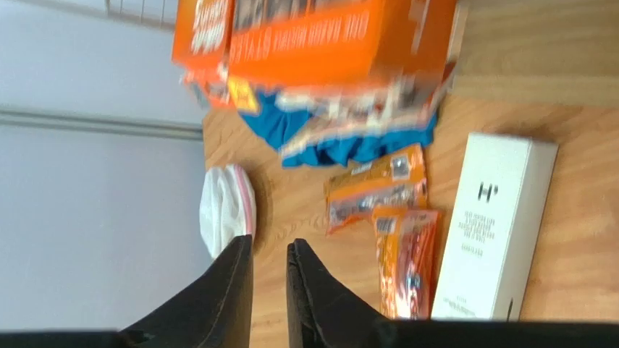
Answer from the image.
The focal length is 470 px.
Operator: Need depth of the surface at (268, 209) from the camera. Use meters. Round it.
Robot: approx. 0.76 meters
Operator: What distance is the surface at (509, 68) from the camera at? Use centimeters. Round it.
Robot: approx. 40 centimeters
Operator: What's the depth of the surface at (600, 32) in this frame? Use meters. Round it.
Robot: approx. 0.34 meters
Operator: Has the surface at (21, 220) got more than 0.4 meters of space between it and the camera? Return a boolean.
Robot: true
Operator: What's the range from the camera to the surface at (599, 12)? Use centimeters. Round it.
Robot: approx. 34 centimeters
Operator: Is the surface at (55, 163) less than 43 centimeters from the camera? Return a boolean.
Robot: false
